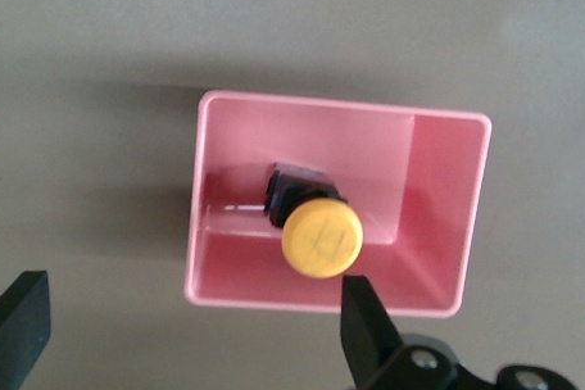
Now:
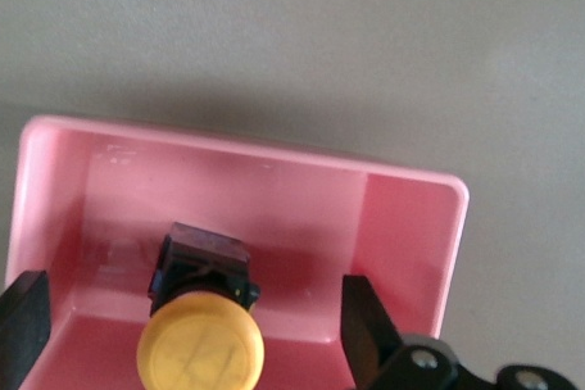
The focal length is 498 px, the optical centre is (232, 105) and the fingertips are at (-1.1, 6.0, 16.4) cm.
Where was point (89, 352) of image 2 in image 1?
[226, 255]
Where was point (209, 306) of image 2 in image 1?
[326, 205]
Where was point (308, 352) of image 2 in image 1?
[376, 250]
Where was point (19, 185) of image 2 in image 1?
[199, 138]
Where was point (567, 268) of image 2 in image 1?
[565, 180]
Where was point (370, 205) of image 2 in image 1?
[417, 140]
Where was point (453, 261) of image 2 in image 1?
[481, 177]
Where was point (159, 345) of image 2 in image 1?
[298, 232]
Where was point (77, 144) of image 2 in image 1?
[219, 109]
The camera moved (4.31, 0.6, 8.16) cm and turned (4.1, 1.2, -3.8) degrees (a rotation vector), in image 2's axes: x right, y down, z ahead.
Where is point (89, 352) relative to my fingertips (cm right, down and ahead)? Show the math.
Same point in image 1: (226, 255)
Lens distortion: small
Corrected for the turn = (226, 255) rotated by (-4.1, -1.2, 3.8) degrees = (204, 294)
Parallax in x = 204 - 89 = 115 px
Pixels from centre = 204 - 232 = -28 px
Depth = (focal length × move right - pixels from centre × move ahead) / parallax = (498 × 4.31 - (-28) × 8.16) / 115 = (2146.38 - (-228.48)) / 115 = 2374.86 / 115 = 20.7 cm
Right of the camera = (x - centre x) × depth / focal length = (89 - 232) × 20.7 / 498 = -5.9 cm
Down from the camera = (y - centre y) × depth / focal length = (352 - 105) × 20.7 / 498 = 10.3 cm
Offset = (right, down, depth) - fingertips = (-5.9, 10.3, 20.7) - (-1.1, 6.0, 16.4) = (-4.8, 4.3, 4.3) cm
Is that point where the fingertips would close? no
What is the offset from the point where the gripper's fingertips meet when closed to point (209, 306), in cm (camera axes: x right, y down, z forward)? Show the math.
Same point in image 1: (326, 205)
Lens distortion: small
Corrected for the turn = (326, 205) rotated by (-4.1, -1.2, 3.8) degrees = (309, 248)
Parallax in x = 309 - 209 = 100 px
Pixels from centre = 309 - 232 = 77 px
Depth = (focal length × move right - pixels from centre × move ahead) / parallax = (498 × 4.31 - 77 × 8.16) / 100 = (2146.38 - 628.32) / 100 = 1518.06 / 100 = 15.2 cm
Right of the camera = (x - centre x) × depth / focal length = (209 - 232) × 15.2 / 498 = -0.7 cm
Down from the camera = (y - centre y) × depth / focal length = (306 - 105) × 15.2 / 498 = 6.1 cm
Offset = (right, down, depth) - fingertips = (-0.7, 6.1, 15.2) - (-1.1, 6.0, 16.4) = (0.4, 0.1, -1.2) cm
Is that point where the fingertips would close? yes
